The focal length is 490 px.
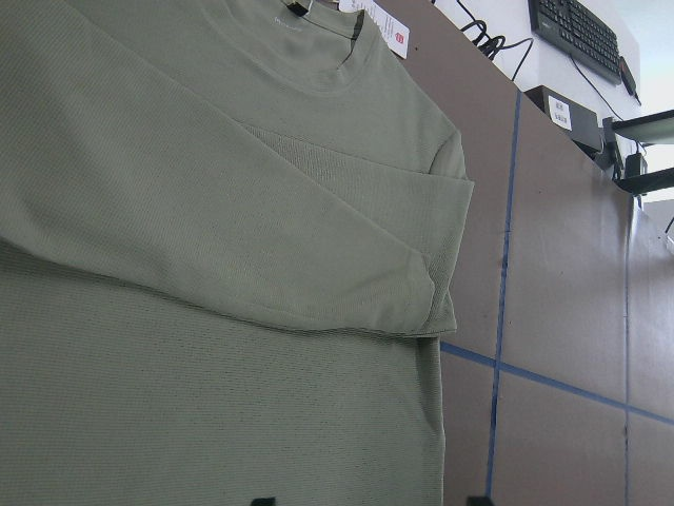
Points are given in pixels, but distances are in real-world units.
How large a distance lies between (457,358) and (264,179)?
30.0 centimetres

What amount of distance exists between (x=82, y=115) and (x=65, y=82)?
2.2 cm

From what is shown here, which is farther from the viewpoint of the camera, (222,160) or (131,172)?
(222,160)

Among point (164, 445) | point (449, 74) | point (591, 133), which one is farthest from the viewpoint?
point (591, 133)

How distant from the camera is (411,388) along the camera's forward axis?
0.491m

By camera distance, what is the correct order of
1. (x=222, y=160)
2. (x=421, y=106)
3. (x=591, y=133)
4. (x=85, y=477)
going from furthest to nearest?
(x=591, y=133) → (x=421, y=106) → (x=222, y=160) → (x=85, y=477)

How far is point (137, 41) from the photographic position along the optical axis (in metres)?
0.348

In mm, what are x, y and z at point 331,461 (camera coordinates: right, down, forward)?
(-5, 174, 416)

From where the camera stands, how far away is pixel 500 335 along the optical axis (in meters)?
0.610

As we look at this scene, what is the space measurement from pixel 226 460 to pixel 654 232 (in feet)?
3.434

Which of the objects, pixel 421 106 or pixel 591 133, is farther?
pixel 591 133

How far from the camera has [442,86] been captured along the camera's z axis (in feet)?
1.941

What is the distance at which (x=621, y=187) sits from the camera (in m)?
1.056

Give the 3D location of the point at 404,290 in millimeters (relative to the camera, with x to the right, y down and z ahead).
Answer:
(66, 34, 482)

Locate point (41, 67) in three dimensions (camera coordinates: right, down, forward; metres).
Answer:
(-0.184, -0.117, 0.303)

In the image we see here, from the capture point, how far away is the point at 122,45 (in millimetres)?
341

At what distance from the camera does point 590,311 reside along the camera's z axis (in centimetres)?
78.8

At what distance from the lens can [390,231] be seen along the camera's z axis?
19.48 inches

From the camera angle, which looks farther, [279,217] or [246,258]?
[279,217]

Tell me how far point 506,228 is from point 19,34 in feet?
1.817

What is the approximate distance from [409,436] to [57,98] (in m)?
0.409

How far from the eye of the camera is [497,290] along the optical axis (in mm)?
617

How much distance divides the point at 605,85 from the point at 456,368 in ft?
3.449
